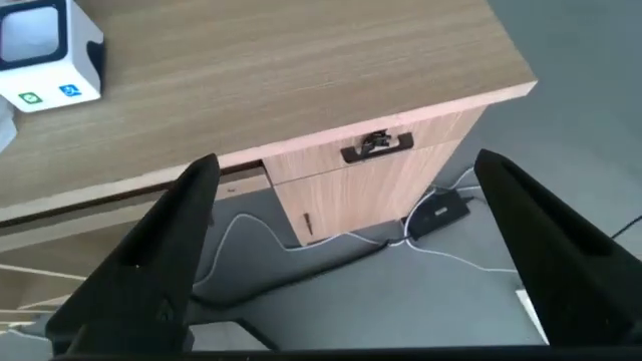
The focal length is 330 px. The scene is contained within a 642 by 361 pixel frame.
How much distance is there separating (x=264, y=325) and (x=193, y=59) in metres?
0.787

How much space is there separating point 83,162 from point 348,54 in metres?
0.337

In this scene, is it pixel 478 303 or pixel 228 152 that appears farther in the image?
pixel 478 303

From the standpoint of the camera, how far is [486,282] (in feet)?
3.231

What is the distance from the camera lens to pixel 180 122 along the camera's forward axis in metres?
0.381

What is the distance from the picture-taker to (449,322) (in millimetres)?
951

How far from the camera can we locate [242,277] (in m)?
0.989

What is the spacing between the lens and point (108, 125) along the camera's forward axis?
37.7cm

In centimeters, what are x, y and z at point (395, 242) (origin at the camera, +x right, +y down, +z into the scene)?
(23.2, 19.7, 102.2)

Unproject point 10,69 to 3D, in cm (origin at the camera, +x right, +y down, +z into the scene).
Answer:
(-32.7, -11.5, 34.2)

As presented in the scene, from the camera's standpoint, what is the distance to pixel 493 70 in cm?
41.6

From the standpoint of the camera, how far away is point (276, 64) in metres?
0.415

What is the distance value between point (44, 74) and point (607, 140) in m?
1.504

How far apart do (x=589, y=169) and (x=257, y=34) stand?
3.924 feet

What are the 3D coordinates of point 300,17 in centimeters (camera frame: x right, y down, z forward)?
(-2.8, -21.7, 43.8)

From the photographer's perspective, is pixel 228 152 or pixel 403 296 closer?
pixel 228 152

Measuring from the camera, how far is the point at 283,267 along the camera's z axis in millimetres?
998

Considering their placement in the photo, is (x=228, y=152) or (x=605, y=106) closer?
(x=228, y=152)

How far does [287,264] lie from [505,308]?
0.659 metres

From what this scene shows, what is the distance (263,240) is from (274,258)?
6.6 centimetres

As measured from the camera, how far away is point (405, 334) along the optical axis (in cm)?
94.0
